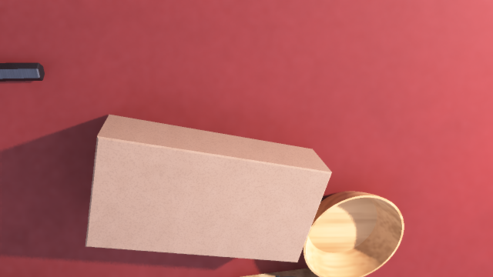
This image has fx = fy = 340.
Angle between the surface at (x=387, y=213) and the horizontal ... 65°
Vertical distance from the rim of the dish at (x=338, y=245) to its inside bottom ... 18 millimetres
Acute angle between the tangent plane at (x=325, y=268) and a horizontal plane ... 67°
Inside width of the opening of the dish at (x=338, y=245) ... 68 millimetres
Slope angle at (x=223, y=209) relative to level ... 0°
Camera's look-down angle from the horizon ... 64°
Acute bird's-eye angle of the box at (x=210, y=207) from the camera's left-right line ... 15°
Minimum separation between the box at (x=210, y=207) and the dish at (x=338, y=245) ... 6 millimetres
